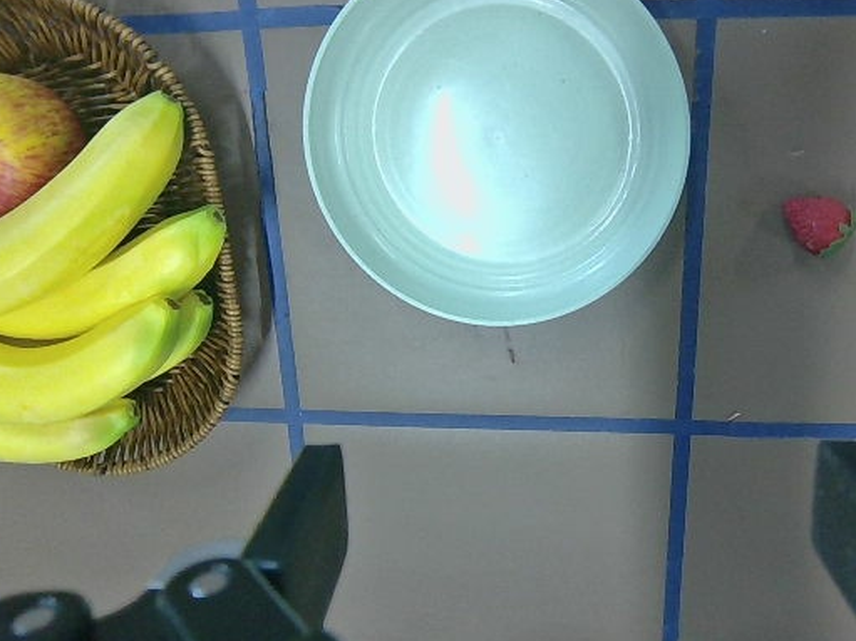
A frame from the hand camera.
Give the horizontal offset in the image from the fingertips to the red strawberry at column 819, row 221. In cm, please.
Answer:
That's 13.4cm right.
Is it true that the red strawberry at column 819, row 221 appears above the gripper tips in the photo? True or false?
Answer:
True.
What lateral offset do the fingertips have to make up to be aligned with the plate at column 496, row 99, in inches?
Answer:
1.2in left or so.
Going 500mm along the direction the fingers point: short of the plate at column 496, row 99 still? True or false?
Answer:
false
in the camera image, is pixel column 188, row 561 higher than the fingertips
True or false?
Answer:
False.
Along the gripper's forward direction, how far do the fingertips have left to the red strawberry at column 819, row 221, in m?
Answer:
About 0.250m, forward only.
